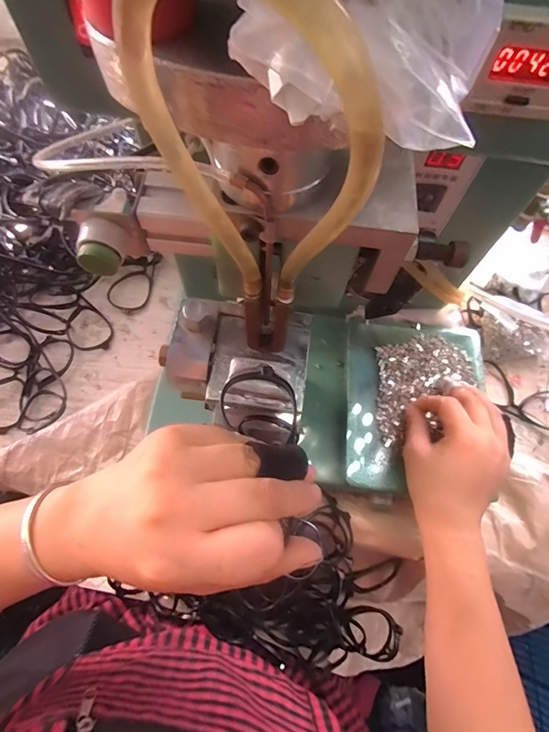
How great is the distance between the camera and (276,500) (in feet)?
0.604

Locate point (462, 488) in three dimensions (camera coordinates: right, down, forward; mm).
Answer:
(155, 101, 316)

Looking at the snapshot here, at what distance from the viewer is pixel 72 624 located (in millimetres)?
410

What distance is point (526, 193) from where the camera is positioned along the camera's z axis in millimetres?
284

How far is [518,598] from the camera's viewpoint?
44.9cm

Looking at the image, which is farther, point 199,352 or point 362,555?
point 362,555

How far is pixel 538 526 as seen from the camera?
431 millimetres

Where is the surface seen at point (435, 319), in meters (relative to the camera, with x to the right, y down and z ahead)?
(0.196, -0.057, 0.466)

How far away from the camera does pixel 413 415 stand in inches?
15.88

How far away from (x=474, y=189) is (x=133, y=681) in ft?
1.507

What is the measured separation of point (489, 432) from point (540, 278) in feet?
1.037

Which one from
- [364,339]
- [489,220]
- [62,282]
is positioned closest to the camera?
[489,220]

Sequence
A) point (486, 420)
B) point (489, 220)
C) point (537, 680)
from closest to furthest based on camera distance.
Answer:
1. point (489, 220)
2. point (486, 420)
3. point (537, 680)

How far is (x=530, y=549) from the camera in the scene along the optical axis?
42.4cm

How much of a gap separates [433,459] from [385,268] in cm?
22.1

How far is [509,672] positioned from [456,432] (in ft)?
0.605

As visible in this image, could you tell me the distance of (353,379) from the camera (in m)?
0.434

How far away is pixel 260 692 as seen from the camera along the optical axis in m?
0.315

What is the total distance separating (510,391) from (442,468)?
28.3cm

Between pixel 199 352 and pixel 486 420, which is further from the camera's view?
pixel 486 420

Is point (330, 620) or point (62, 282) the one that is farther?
point (62, 282)

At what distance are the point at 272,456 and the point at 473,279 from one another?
464 millimetres

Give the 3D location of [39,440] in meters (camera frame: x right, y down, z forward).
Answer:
(-0.269, 0.086, 0.439)
